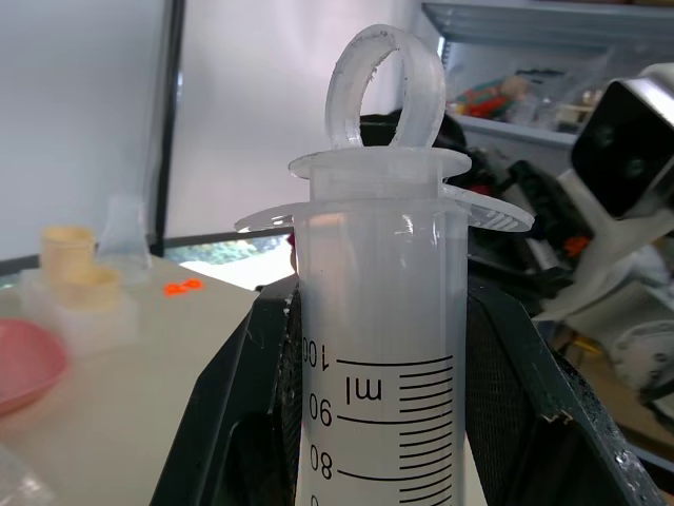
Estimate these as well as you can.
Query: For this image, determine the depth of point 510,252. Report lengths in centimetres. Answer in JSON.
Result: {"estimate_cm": 16.3}
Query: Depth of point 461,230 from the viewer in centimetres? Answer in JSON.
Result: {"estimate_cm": 8.6}
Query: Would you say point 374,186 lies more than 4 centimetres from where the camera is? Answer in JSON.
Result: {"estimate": true}
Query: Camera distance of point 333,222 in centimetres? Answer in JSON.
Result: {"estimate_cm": 8.3}
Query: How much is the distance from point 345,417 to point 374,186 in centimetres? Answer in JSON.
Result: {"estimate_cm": 4.7}
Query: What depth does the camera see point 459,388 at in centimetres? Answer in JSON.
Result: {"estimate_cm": 8.4}
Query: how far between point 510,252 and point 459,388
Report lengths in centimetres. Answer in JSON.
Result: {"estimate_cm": 9.5}
